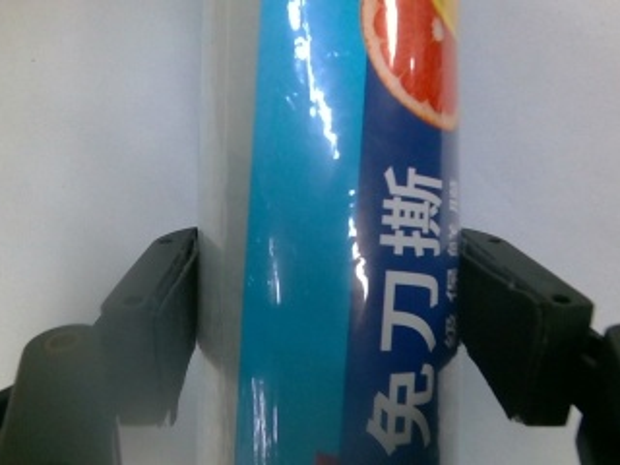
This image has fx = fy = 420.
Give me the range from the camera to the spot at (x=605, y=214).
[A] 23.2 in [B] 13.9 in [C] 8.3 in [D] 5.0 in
[D] 5.0 in
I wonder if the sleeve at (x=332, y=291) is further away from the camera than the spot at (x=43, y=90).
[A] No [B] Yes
[A] No
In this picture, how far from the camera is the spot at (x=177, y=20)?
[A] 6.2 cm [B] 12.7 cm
[B] 12.7 cm
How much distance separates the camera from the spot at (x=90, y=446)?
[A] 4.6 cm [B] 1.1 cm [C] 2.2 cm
[A] 4.6 cm
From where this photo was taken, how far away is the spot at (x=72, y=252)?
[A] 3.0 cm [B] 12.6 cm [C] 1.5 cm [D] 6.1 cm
[B] 12.6 cm
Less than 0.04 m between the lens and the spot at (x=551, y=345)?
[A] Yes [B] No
[B] No
